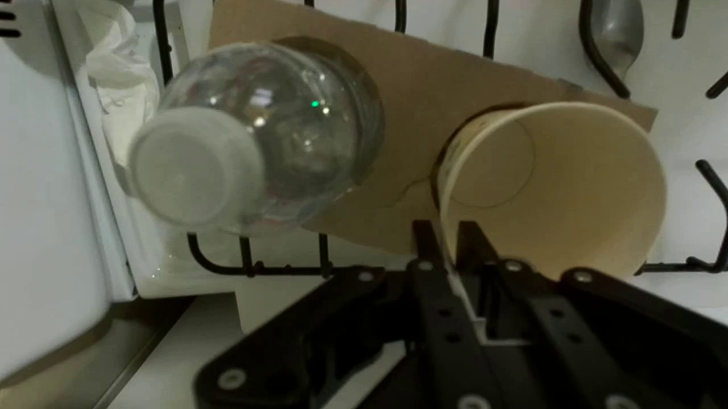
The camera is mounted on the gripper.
Find the depth of the surface at (216, 259).
36.0 cm.

How far is the surface at (300, 264) from where the picture was taken?
36.0 cm.

Estimate how far from the lens the surface at (257, 48) is.
12.8 cm.

what is distance of the surface at (122, 184) to the camera
34.2 cm.

